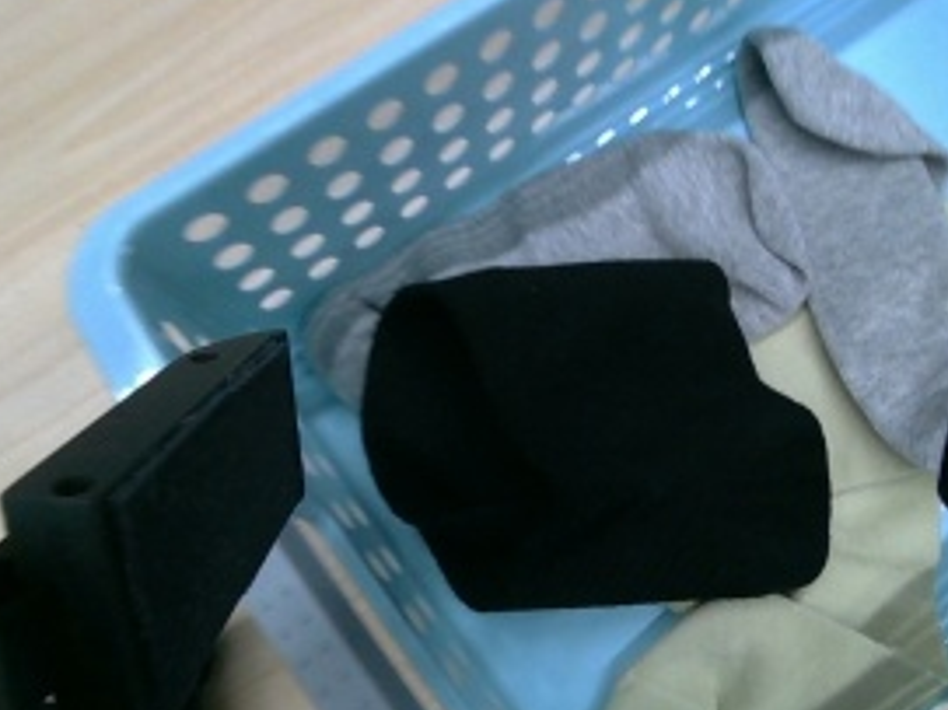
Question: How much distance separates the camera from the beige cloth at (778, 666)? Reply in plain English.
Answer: The beige cloth at (778, 666) appears at a camera distance of 8.0 in.

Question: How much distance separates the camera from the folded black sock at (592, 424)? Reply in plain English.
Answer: The folded black sock at (592, 424) appears at a camera distance of 6.9 in.

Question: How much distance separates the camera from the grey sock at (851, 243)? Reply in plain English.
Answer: The grey sock at (851, 243) appears at a camera distance of 9.0 in.

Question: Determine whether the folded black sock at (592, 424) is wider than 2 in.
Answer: yes

